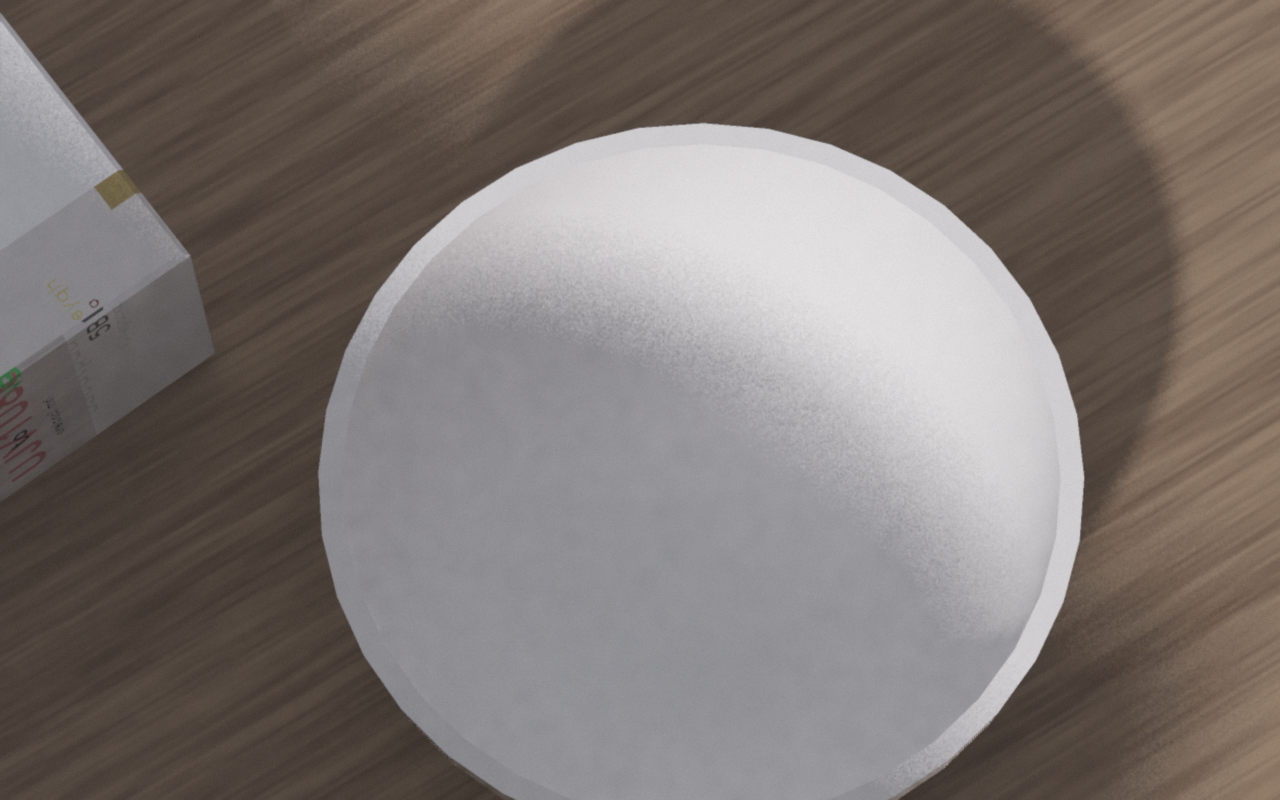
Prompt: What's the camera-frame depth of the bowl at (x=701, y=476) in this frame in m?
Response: 0.681 m

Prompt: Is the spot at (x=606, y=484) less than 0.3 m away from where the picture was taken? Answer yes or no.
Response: no

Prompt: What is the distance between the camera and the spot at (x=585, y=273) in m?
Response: 0.681 m

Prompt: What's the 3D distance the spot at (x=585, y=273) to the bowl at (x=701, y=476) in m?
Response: 0.032 m

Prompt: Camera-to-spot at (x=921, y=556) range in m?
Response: 0.675 m

